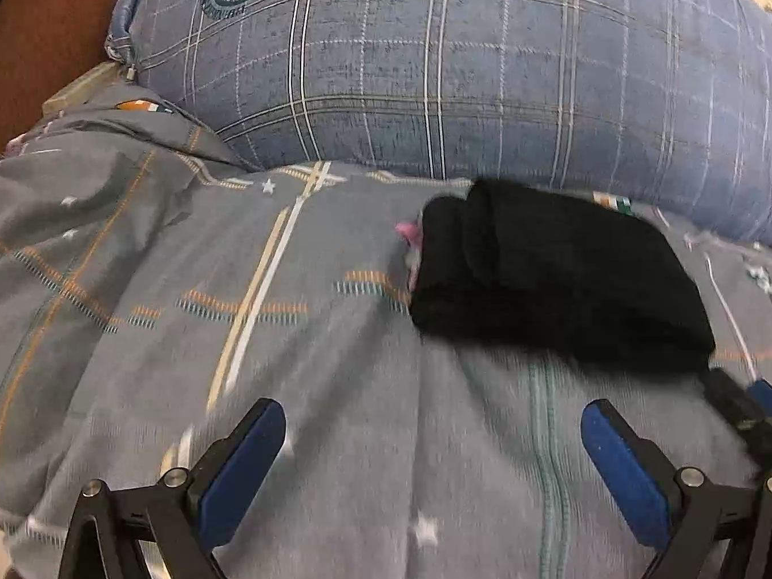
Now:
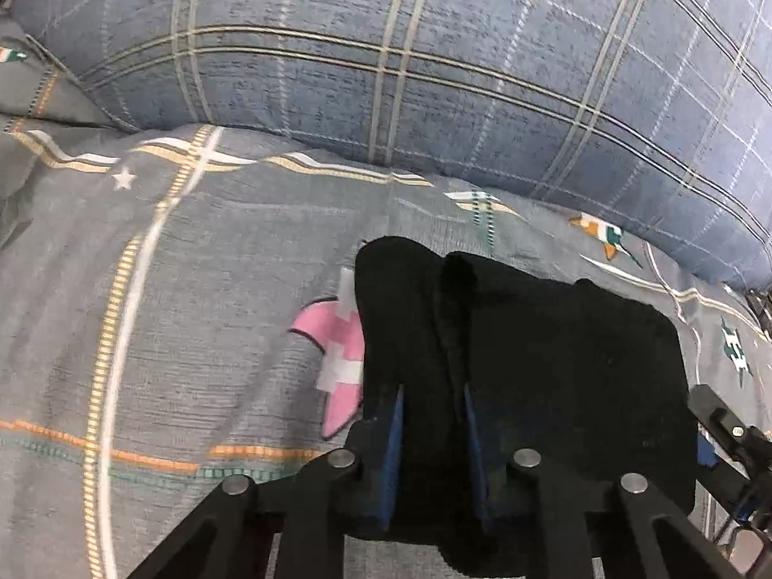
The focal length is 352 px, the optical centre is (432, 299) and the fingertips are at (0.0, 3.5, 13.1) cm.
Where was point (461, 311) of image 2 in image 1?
[487, 208]
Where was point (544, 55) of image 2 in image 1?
[523, 82]
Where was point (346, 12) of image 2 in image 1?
[398, 80]
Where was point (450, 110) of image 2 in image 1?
[475, 132]
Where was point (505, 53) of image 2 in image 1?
[498, 88]
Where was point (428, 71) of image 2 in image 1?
[455, 109]
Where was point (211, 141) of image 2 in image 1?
[325, 169]
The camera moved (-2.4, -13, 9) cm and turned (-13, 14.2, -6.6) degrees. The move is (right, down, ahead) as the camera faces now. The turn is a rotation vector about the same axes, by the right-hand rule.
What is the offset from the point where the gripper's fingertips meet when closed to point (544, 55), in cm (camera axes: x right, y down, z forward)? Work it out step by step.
In image 1: (523, 82)
Lens distortion: significant, but it mostly cancels in the depth
Without the rotation = (523, 82) rotated by (13, -14.2, 6.6) degrees = (474, -25)
Parallax in y = -25 - 55 = -80 px
Pixels from centre = -25 - 299 = -324 px
Depth = (focal length * move down - pixels from centre * move ahead) / parallax = (352 * (-13) - (-324) * 9) / (-80) = (-4576 - (-2916)) / (-80) = -1660 / (-80) = 20.8 cm
Right of the camera: about 8.4 cm
Down from the camera: about -18.4 cm
Offset = (right, down, depth) - fingertips = (8.4, -18.4, 20.8) - (0.0, 3.5, 13.1) = (8.4, -21.9, 7.7) cm
Is that point where the fingertips would close? no
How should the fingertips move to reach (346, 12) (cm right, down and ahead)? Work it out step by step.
In image 1: (398, 80)
Lens distortion: too large to triangulate
Estimated depth: about 16.5 cm
Right of the camera: about -5.6 cm
Down from the camera: about -18.5 cm
Offset = (right, down, depth) - fingertips = (-5.6, -18.5, 16.5) - (0.0, 3.5, 13.1) = (-5.6, -22.0, 3.4) cm
Is that point where the fingertips would close? no
